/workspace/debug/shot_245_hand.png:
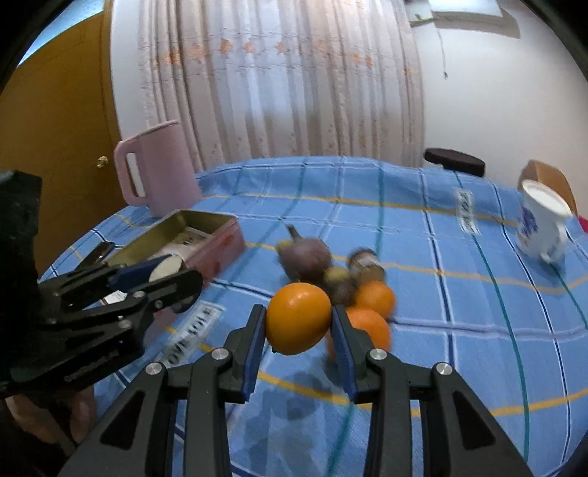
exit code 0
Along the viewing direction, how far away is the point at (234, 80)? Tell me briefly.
Approximately 87.6 cm.
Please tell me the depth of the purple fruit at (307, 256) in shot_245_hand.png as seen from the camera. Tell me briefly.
21.2 cm or so.
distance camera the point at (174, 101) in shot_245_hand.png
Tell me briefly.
Roughly 74.4 cm from the viewpoint.
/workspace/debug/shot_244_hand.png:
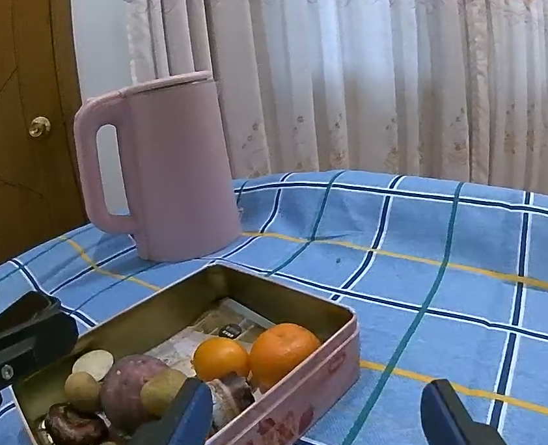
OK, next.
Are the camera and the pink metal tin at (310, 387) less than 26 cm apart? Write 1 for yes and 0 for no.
1
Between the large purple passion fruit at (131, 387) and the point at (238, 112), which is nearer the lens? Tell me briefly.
The large purple passion fruit at (131, 387) is nearer.
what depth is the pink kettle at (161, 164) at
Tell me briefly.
It's roughly 44.0 cm from the lens.
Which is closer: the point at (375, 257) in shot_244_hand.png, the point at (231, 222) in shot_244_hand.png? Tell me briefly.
the point at (375, 257) in shot_244_hand.png
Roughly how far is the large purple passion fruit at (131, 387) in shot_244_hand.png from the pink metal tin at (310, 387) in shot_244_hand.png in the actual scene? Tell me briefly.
10.2 cm or so.
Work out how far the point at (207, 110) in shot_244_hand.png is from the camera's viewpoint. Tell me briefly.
It's about 44.9 cm away.
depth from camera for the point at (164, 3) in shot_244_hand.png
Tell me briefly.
Looks like 90.1 cm.
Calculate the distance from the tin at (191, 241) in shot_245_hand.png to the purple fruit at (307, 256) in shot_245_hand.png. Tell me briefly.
My estimate is 22.0 cm.
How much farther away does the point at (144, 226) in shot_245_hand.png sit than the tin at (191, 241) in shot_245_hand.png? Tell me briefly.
8.8 cm more distance.
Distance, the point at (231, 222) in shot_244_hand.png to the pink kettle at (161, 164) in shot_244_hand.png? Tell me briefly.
Best guess: 11.7 cm.
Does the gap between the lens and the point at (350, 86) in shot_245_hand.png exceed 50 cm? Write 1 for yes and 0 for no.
1
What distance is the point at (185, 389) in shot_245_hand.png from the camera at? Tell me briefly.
Estimated at 6.2 cm.
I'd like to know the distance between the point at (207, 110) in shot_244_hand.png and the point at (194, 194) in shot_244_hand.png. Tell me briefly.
About 9.8 cm apart.
